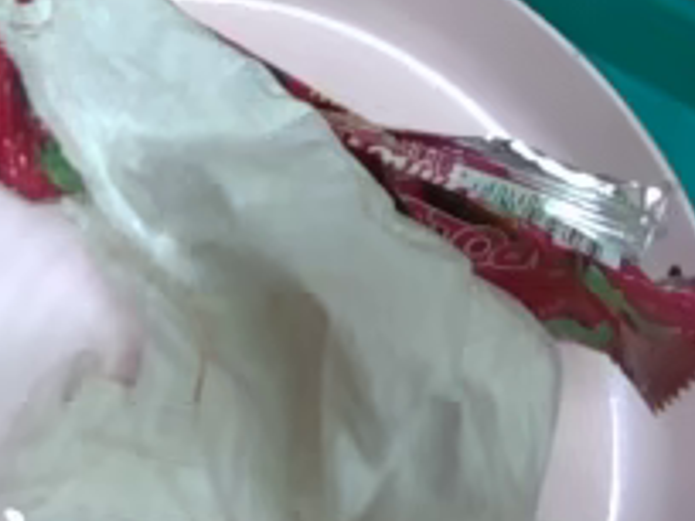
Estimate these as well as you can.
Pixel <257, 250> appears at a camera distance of 16.2 cm.
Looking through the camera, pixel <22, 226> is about 19.9 cm away.
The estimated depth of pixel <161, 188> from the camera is 16.5 cm.
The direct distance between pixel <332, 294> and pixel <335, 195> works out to 1.4 cm.
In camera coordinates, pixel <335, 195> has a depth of 15.8 cm.
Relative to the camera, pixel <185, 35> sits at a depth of 16.5 cm.
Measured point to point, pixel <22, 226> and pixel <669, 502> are 12.3 cm apart.
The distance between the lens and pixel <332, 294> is 15.8 cm.
